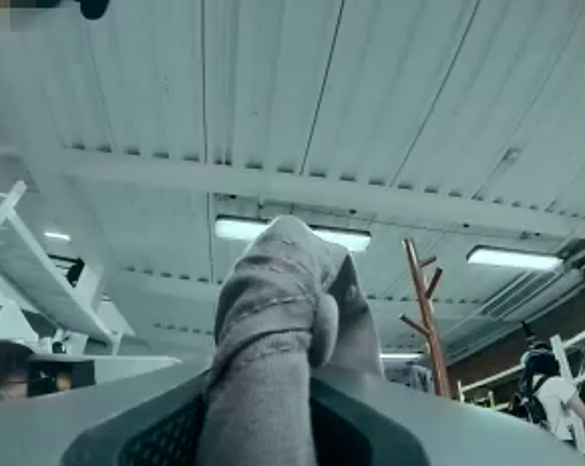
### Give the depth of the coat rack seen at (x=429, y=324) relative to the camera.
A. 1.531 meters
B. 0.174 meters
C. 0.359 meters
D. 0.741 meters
D.

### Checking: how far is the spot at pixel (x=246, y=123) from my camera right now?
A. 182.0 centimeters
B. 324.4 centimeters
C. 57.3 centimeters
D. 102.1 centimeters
A.

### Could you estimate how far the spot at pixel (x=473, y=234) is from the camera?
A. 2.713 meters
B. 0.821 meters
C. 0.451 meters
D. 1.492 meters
A.

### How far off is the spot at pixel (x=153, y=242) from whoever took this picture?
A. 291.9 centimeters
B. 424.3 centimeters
A.

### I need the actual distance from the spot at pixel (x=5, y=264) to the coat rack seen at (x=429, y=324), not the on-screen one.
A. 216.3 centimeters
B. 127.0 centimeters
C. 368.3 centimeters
A.

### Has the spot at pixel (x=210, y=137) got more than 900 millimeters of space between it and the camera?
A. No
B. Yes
B.

